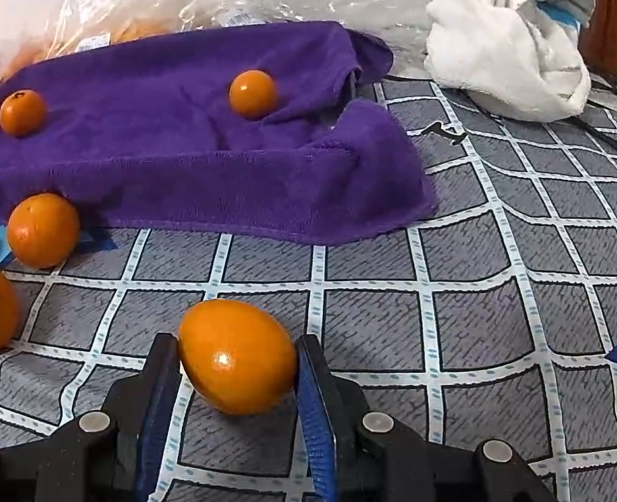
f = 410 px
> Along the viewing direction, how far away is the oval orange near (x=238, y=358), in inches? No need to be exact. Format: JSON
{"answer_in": 4}
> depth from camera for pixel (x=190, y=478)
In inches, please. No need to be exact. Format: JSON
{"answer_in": 4}
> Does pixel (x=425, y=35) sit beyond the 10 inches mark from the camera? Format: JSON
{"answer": true}
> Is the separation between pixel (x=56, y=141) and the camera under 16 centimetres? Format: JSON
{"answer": false}
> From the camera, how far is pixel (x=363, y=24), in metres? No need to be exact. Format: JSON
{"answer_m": 0.36}
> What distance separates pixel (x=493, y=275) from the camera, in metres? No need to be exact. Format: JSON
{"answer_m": 0.15}
